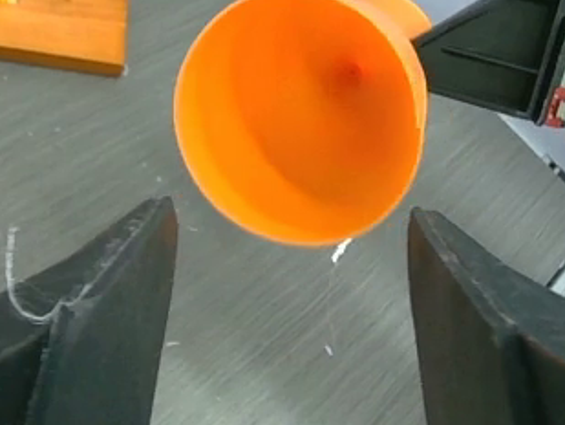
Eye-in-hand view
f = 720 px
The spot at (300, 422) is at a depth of 0.545 m.
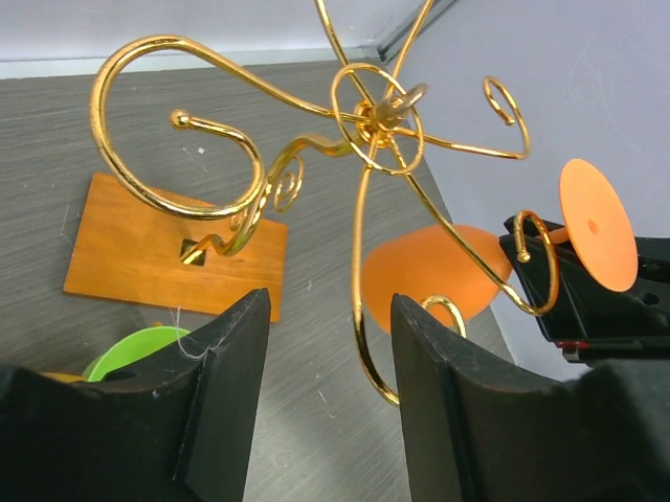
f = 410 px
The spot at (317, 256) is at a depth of 0.543 m.
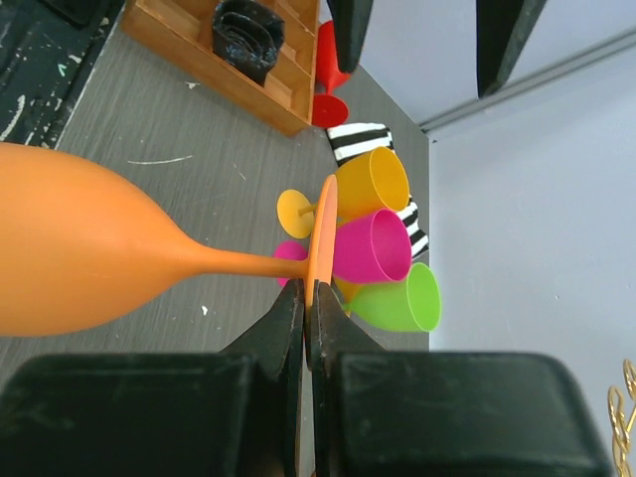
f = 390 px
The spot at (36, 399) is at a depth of 0.032 m.
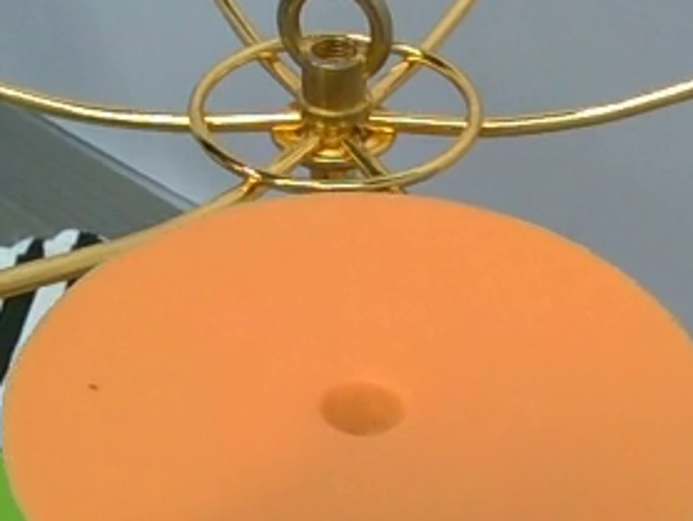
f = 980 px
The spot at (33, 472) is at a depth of 0.091 m.
